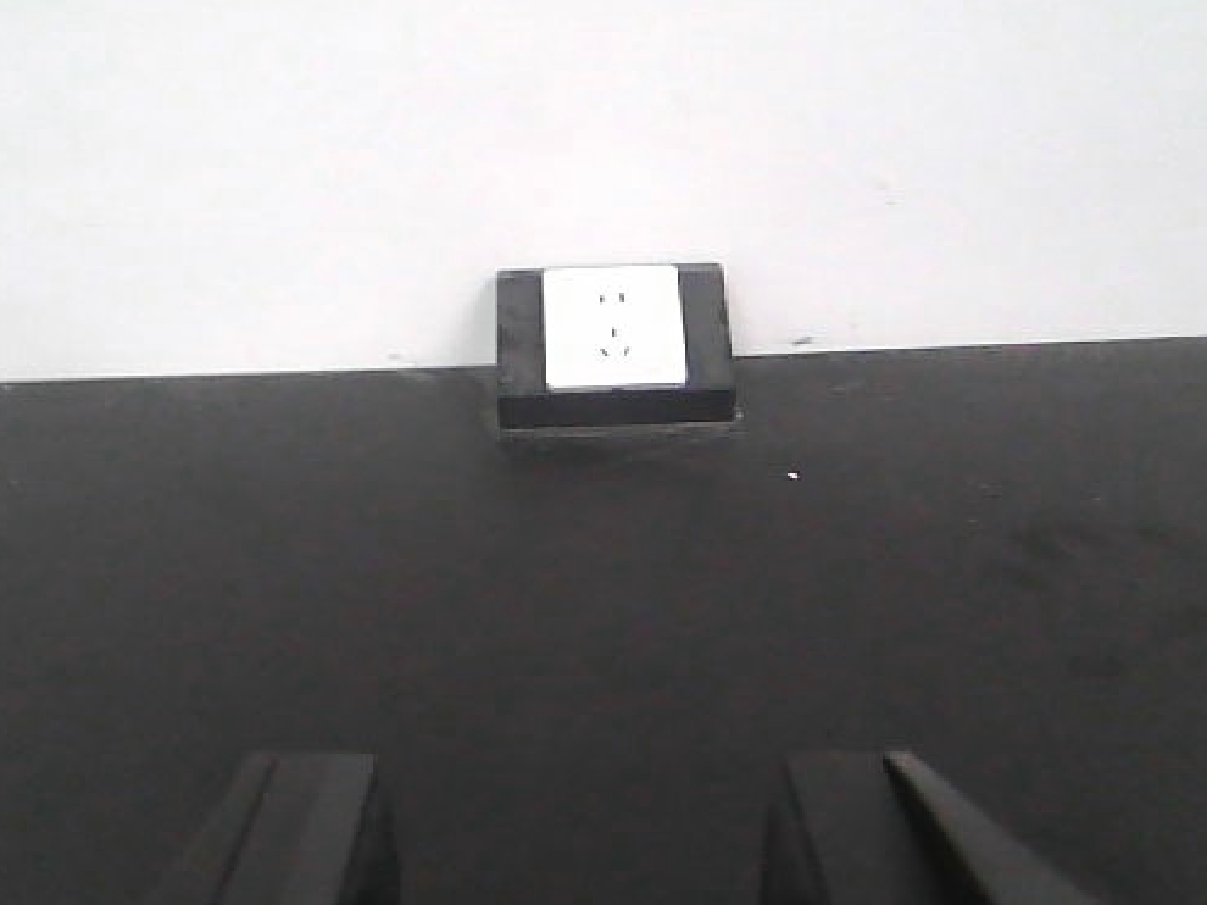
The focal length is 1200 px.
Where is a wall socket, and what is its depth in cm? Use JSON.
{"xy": [613, 315], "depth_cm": 74.8}
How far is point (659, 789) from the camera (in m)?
0.49
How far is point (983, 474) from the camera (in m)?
0.68
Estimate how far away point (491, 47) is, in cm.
70.4
